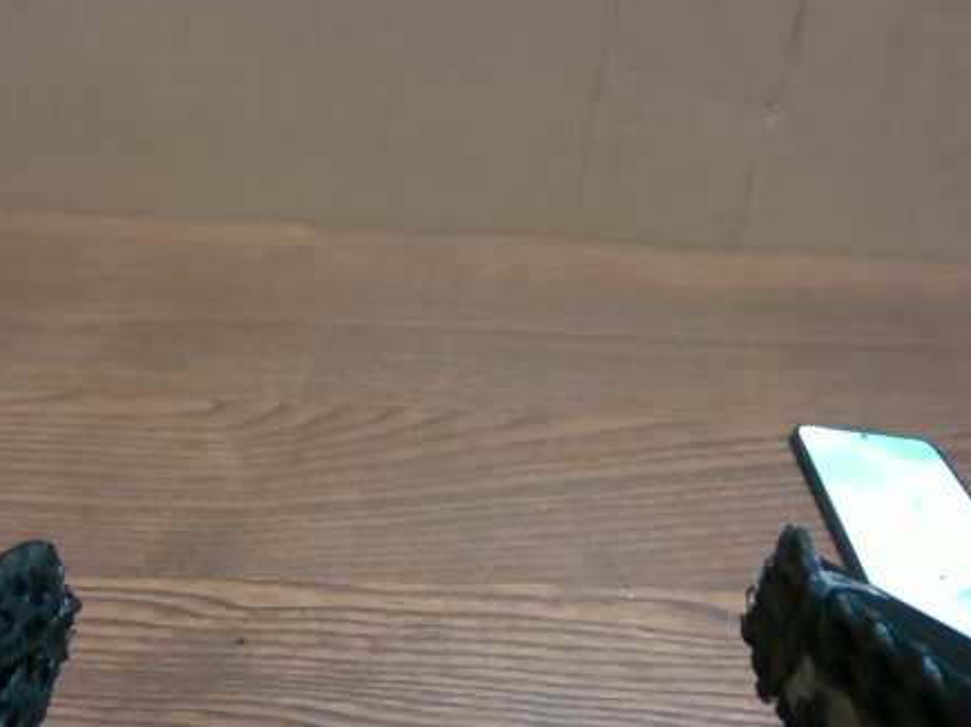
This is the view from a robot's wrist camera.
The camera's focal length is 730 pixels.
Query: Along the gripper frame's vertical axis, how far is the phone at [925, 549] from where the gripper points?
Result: In the end effector's frame, the vertical correction needed to align with the phone at [925, 549] is 0.162m down.
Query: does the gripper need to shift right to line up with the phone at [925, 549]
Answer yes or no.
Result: yes
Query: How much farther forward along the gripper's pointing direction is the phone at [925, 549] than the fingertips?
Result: The approach depth from the fingertips to the phone at [925, 549] is about 0.179m.
